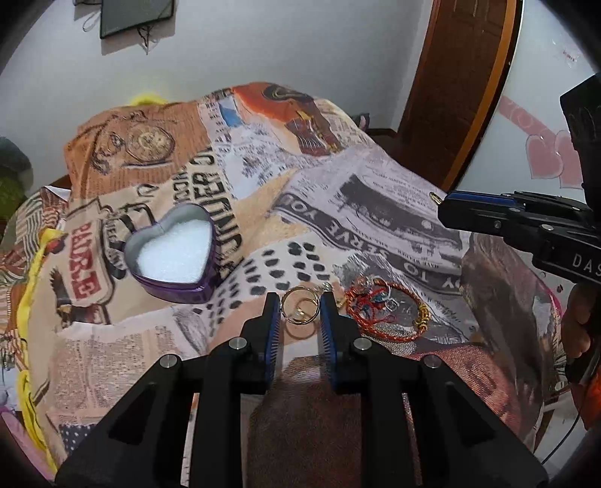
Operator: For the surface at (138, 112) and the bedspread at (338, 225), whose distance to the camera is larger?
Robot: The more distant is the surface at (138, 112).
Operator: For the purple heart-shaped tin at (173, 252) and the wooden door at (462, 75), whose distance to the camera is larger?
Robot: The more distant is the wooden door.
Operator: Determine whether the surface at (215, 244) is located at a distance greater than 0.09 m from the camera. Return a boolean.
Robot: true
